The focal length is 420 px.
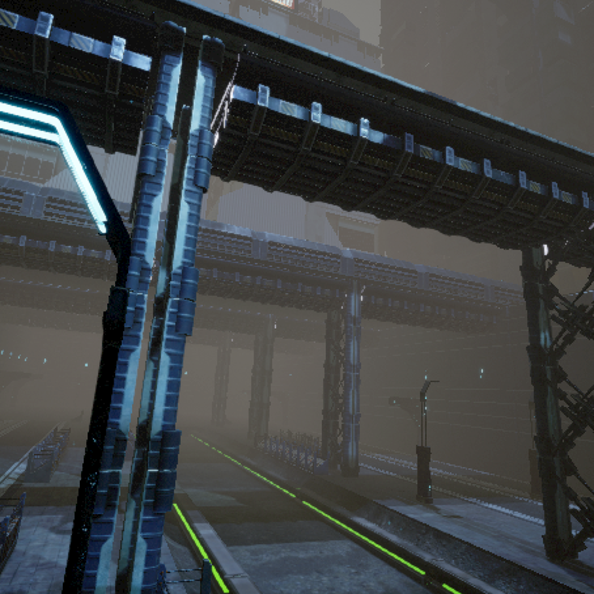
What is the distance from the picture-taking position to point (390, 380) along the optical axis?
1720 inches

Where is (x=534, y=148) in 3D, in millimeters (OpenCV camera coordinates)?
(7062, -4469, 12999)

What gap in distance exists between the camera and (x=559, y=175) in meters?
13.2

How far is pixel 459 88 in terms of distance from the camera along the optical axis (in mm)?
62765

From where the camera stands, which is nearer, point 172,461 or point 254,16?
point 172,461

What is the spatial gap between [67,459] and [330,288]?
1858cm

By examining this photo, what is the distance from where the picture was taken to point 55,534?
12045 millimetres

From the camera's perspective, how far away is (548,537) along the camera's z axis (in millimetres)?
14098

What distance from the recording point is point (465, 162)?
11.8 meters

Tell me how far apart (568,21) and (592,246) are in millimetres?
46463

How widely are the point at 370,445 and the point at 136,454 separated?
127 feet

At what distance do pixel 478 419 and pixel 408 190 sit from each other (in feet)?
88.1

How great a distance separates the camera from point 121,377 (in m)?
7.07

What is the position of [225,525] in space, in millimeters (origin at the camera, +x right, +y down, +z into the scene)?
(-3092, 9703, 17905)

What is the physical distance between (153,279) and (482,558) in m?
19.0

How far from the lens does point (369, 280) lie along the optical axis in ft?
90.7

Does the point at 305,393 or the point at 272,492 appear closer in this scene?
the point at 272,492

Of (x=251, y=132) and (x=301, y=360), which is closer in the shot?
(x=251, y=132)

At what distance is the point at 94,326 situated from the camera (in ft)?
157

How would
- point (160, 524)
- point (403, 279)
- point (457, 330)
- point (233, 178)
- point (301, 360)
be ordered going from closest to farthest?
point (160, 524) < point (233, 178) < point (403, 279) < point (457, 330) < point (301, 360)

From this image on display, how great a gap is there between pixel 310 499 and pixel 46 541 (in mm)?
12726

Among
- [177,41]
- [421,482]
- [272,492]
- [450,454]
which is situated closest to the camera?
[177,41]

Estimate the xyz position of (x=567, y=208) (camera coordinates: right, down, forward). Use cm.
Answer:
(846, -281, 1381)
